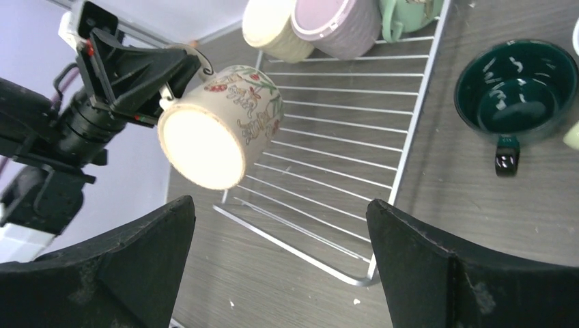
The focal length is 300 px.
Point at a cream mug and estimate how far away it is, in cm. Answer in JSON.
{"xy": [218, 126], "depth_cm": 26.7}
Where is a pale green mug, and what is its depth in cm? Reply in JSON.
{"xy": [407, 14], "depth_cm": 34.8}
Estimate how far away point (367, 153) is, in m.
0.437
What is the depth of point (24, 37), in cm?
63.8
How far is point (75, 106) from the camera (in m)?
0.306
